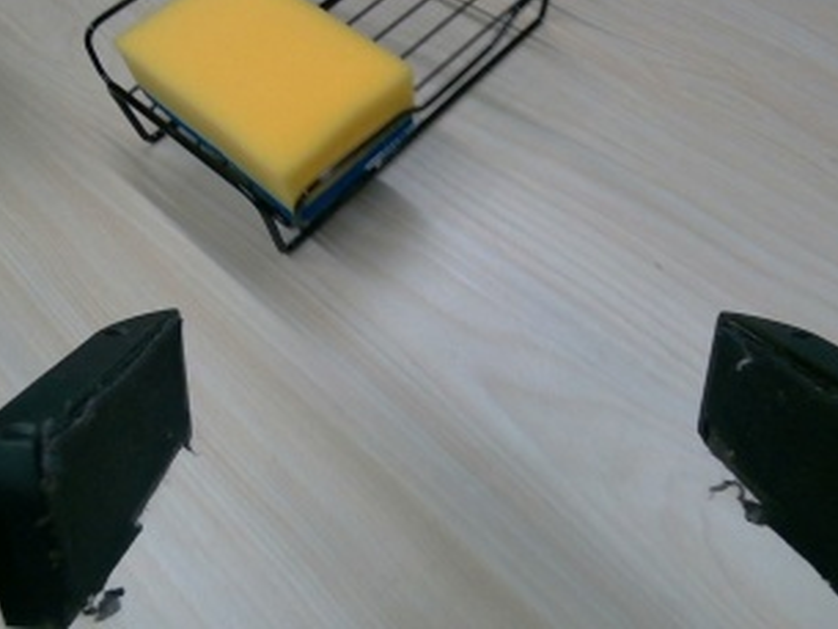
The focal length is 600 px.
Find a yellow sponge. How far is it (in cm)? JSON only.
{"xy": [270, 78], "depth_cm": 22.8}
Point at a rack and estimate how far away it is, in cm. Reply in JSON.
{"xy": [449, 17], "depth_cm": 33.6}
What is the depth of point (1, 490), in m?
0.06
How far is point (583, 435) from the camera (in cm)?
22.7
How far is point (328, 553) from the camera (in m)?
0.21
